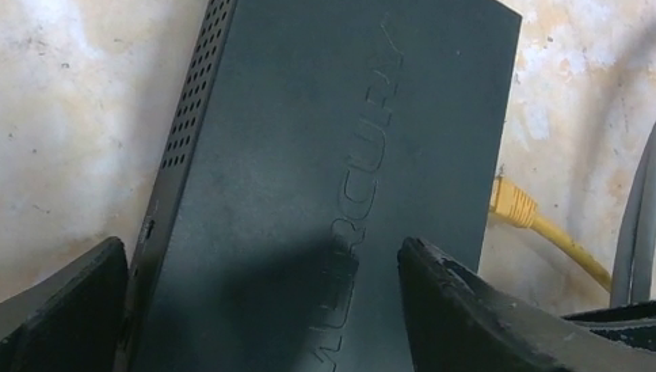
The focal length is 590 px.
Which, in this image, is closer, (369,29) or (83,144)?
(83,144)

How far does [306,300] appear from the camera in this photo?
154mm

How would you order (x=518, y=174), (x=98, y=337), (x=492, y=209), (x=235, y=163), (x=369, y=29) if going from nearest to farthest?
(x=98, y=337)
(x=235, y=163)
(x=369, y=29)
(x=492, y=209)
(x=518, y=174)

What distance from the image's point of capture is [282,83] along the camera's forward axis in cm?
15.4

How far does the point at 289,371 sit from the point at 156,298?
0.04 meters

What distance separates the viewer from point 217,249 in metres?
0.14

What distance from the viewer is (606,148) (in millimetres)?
269

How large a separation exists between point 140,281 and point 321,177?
0.179 feet

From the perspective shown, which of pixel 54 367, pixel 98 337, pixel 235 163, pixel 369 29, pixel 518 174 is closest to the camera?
pixel 54 367

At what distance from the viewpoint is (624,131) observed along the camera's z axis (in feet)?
0.91

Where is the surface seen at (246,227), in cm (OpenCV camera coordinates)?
(-2.1, 1.0, 14.6)

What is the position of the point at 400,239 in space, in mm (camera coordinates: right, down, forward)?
(20, 15, 172)

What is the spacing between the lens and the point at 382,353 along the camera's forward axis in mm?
167

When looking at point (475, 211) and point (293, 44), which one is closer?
point (293, 44)

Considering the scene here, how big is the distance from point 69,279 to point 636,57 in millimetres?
272

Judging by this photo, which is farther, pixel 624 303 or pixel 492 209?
pixel 624 303

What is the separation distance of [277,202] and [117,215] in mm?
44

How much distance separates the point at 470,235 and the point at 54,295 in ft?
0.42

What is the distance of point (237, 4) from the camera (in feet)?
0.49

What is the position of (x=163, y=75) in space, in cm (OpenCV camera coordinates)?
(-4.7, -3.1, 16.2)

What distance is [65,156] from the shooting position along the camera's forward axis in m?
0.15

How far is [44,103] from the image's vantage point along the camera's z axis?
0.472 feet

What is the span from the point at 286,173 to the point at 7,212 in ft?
0.23
